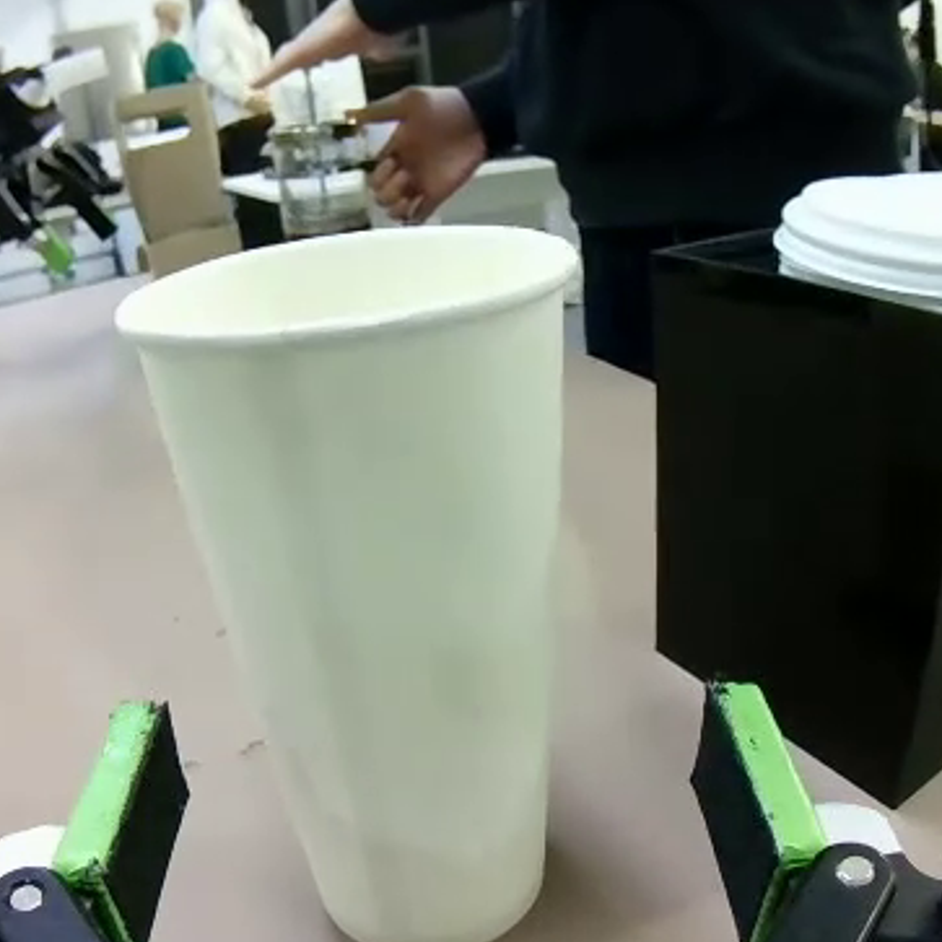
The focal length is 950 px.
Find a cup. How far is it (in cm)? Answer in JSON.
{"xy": [362, 587], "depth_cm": 16.0}
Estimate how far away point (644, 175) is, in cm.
63.4
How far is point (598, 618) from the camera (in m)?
0.351
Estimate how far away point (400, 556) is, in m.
0.158
